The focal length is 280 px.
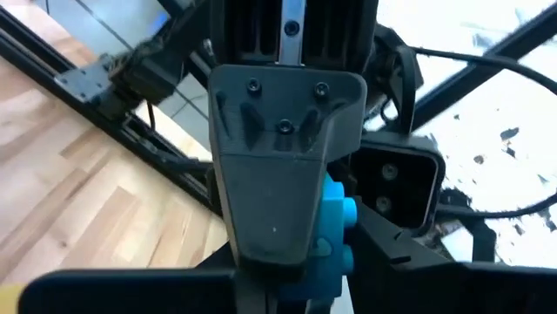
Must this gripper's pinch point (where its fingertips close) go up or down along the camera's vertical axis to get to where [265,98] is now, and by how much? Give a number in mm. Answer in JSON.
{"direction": "up", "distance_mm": 40}

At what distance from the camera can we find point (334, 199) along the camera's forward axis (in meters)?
0.080

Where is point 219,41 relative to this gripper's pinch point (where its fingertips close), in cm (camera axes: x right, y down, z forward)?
(-3.4, -6.6, 0.2)

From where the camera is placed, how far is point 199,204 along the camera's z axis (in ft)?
1.842

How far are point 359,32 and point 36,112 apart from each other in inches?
18.78

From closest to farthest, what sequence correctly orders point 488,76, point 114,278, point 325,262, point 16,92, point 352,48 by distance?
point 114,278, point 325,262, point 352,48, point 16,92, point 488,76

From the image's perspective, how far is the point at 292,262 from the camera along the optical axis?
0.210 ft

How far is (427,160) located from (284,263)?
11.0 cm

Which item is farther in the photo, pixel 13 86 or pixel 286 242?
pixel 13 86

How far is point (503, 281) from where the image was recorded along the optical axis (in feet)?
0.115

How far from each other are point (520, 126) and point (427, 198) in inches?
165.68

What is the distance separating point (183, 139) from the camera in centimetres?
63.9

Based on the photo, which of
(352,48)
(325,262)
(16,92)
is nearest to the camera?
(325,262)

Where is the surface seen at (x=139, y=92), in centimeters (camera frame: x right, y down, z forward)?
(-22.7, -10.8, 45.0)

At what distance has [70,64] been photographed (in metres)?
0.482

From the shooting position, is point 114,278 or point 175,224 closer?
point 114,278

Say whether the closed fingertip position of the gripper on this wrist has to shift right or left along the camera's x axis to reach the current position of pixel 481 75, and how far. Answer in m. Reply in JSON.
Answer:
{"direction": "right", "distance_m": 0.301}

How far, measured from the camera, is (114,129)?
1.569 ft

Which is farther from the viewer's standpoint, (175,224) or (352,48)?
(175,224)

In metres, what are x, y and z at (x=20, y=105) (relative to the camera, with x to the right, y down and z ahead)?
(-0.358, -0.074, 0.384)

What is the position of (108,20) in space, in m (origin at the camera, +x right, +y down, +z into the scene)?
(-1.465, -1.179, 2.367)

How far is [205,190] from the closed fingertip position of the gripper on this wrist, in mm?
492

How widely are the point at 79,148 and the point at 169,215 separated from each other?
169mm

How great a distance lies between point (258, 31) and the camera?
0.112m

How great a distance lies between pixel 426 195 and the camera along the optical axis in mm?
145

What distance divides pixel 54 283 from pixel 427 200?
15.2cm

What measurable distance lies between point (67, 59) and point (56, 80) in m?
0.069
